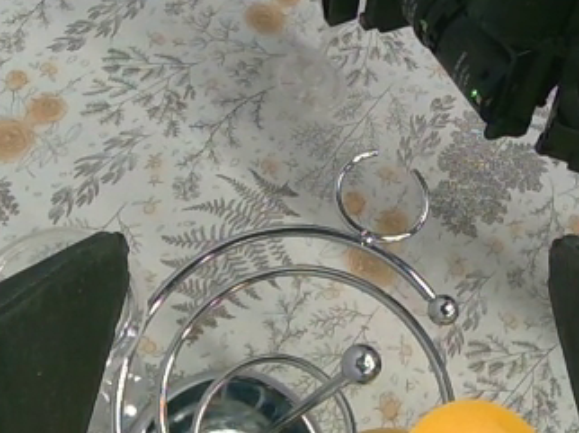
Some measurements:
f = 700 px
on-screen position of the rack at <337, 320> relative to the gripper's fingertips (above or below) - below
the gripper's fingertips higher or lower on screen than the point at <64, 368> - higher
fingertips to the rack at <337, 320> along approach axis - 0.18 metres
